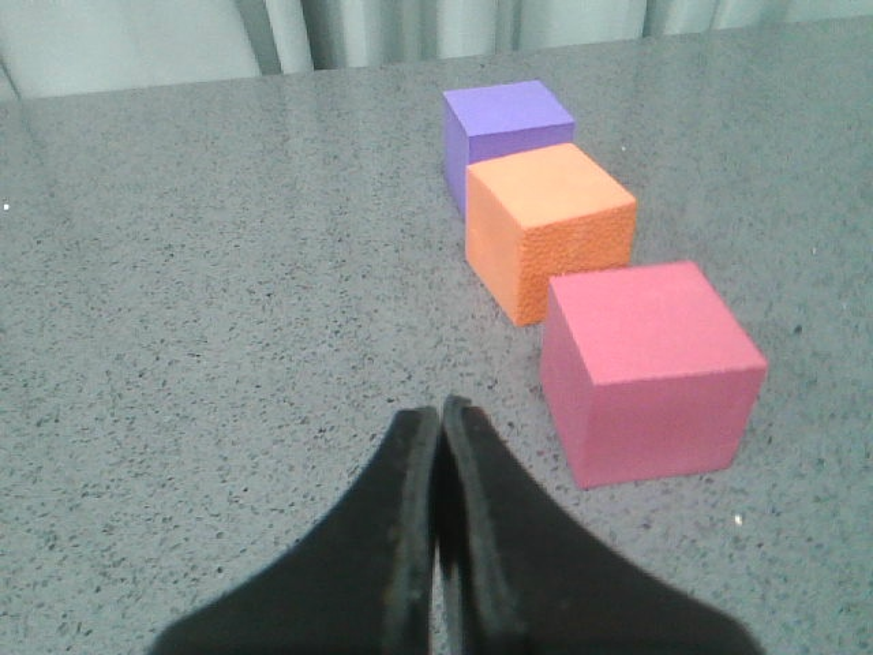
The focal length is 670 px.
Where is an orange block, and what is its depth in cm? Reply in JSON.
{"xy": [550, 214], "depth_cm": 29.6}
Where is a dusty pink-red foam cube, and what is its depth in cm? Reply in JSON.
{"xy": [652, 371], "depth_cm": 22.1}
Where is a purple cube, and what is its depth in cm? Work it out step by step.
Location: (505, 119)
Edge pixels: (444, 161), (547, 88)
Size in pixels = sqrt((547 - 444)^2 + (161 - 88)^2) = 126 px
True size ≈ 7.4 cm
Depth = focal length * true size / size in pixels = 670 * 7.4 / 126 = 39.3 cm
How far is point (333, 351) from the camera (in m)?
0.318
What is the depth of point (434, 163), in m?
0.457
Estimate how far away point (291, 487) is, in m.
0.261
